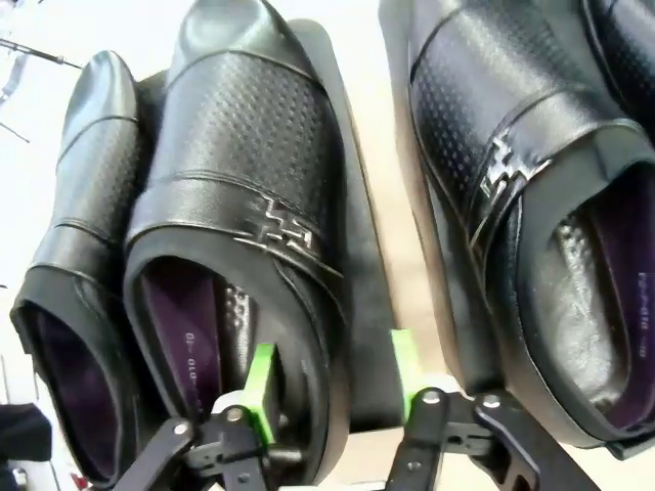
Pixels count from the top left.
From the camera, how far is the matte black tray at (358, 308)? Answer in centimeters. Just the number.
20.6

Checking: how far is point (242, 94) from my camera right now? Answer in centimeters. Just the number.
13.5

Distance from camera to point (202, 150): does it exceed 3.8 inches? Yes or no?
Yes

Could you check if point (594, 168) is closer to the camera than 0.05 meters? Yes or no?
No

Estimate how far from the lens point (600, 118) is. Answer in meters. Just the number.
0.099

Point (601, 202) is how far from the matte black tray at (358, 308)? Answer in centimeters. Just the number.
13.9

